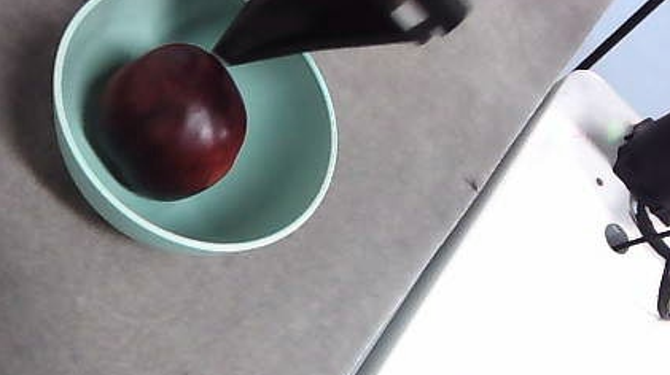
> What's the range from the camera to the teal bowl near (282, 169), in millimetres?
The depth is 327 mm.
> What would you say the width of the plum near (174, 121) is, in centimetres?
Close to 5.9 cm.
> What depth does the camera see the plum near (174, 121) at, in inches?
Around 11.0 in.
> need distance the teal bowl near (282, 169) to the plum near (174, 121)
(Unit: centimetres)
They're about 6.7 cm apart.
